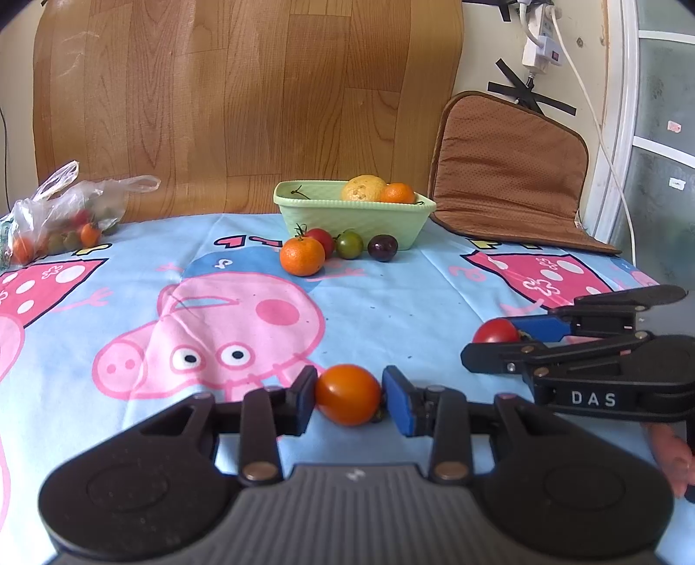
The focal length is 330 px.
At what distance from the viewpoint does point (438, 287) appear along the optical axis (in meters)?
0.273

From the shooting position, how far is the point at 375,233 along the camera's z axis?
1.057 ft

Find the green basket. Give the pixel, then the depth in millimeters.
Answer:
(354, 217), 305 millimeters

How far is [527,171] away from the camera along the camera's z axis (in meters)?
0.509

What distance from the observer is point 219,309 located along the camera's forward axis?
0.220 m

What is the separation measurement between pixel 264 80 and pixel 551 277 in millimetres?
462

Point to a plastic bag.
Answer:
(56, 213)

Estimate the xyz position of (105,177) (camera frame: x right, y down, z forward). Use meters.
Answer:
(-0.425, -0.209, 0.400)

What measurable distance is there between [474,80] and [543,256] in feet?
1.056

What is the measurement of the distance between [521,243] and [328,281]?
1.005ft

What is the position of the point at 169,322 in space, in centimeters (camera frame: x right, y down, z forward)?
(-12.7, 1.6, 19.5)

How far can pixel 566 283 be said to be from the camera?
1.009ft

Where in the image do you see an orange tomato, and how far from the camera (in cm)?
[347,393], 13.6 cm

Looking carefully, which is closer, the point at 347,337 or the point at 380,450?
the point at 380,450

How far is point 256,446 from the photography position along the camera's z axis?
0.220 feet

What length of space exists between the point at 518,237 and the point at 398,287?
0.816 feet

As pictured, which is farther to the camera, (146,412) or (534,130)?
(534,130)

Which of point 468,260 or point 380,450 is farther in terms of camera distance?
point 468,260

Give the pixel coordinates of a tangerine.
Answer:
[302, 258]

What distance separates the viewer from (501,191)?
0.524 meters

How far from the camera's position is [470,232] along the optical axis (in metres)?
0.414
